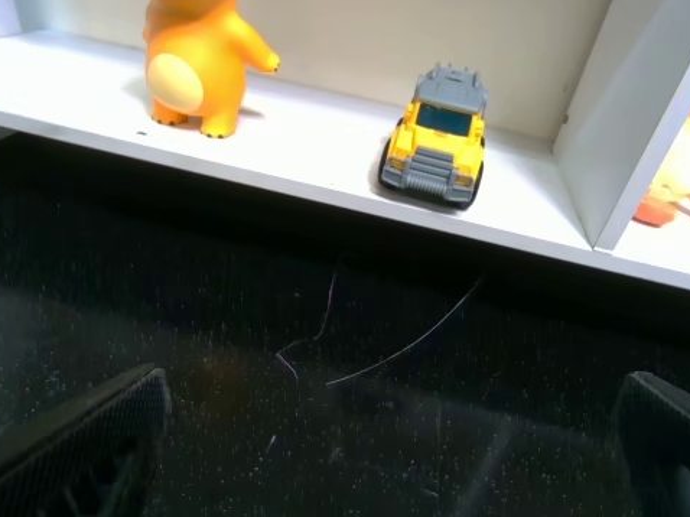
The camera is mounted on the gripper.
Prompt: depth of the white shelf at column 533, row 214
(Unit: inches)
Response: Roughly 12.4 in.

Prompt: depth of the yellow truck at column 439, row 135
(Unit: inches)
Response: Roughly 10.9 in.

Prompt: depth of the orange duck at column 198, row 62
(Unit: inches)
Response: Roughly 11.5 in.

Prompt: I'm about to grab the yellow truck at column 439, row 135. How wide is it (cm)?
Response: Roughly 5.2 cm.

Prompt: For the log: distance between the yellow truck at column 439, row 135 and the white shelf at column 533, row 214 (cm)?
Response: Roughly 9.1 cm.

